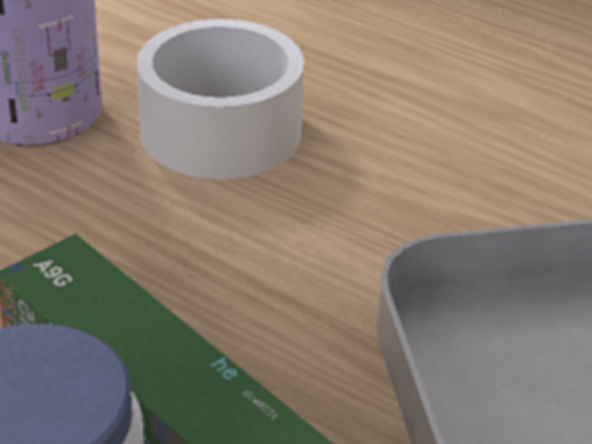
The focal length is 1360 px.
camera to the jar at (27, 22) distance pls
About 714mm.

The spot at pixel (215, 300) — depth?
About 670mm.

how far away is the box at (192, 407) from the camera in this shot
About 556mm.

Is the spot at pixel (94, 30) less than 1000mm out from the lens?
Yes.

